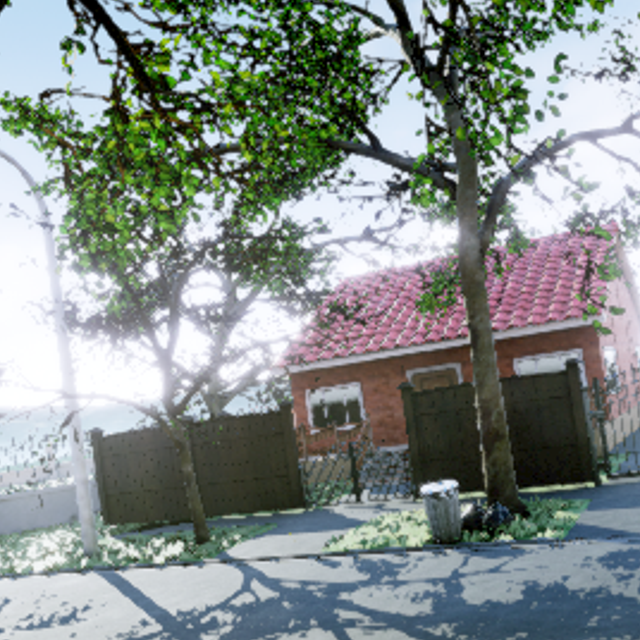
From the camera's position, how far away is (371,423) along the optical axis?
23627 mm

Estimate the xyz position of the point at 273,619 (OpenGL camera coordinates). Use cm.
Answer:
(-52, -379, -959)

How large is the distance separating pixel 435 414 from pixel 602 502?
4.60 m

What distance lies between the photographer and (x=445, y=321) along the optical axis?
899 inches

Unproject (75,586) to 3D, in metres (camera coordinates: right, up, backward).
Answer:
(-4.22, -4.84, -14.39)

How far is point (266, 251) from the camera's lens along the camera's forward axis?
1503 cm

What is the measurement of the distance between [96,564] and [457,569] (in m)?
8.60

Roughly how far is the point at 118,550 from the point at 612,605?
1241cm

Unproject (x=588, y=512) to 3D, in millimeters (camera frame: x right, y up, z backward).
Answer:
(4678, -3354, -12404)

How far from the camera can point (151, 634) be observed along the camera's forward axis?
1002 centimetres

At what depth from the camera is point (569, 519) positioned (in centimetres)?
1224

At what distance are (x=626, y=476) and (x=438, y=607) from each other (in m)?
7.54

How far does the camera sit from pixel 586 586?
8.45 meters

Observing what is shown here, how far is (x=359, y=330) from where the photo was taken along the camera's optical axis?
24.7m

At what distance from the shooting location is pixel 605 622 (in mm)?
7117

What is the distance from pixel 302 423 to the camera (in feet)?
74.4

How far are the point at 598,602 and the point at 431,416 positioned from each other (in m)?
8.98

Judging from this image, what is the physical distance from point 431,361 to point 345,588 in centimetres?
1275
